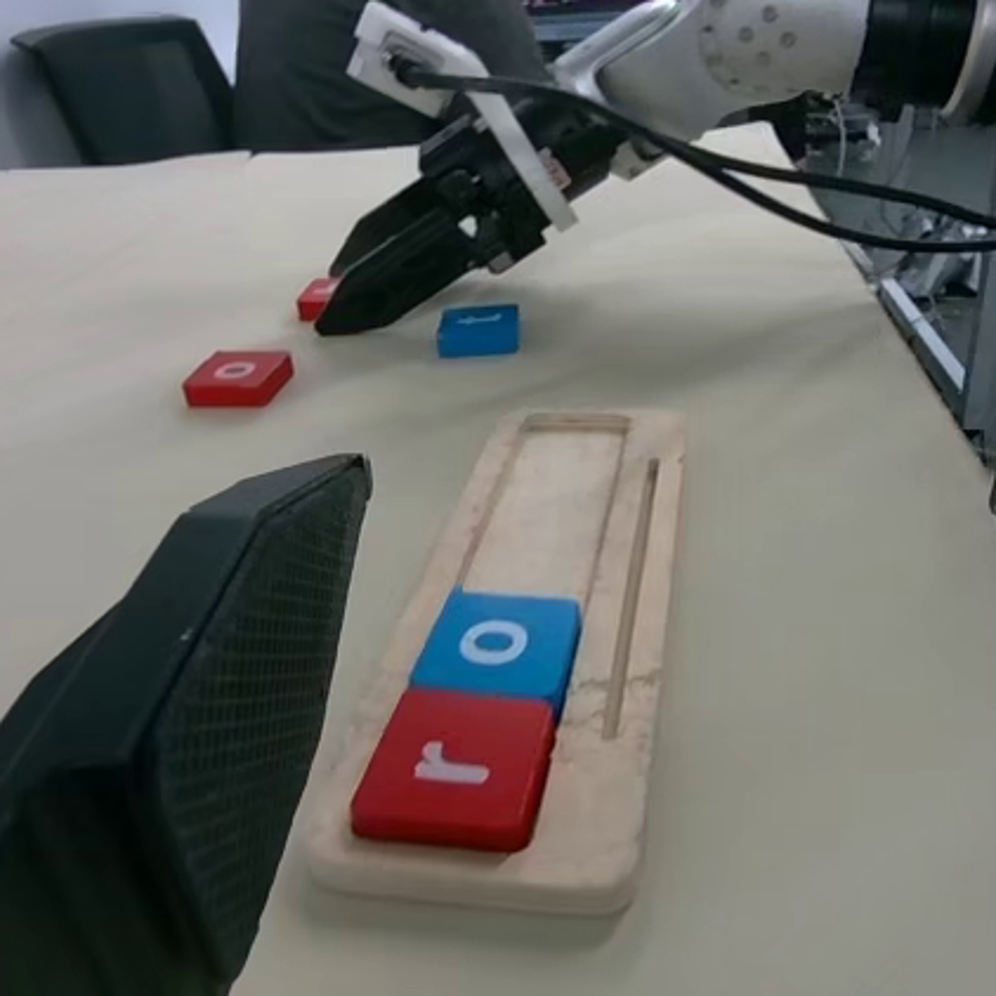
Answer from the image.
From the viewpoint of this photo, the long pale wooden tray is 245 mm away.
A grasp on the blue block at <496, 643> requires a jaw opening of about 30 mm.
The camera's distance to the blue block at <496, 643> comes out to 189 mm.
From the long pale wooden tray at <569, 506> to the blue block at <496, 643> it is 62 mm.
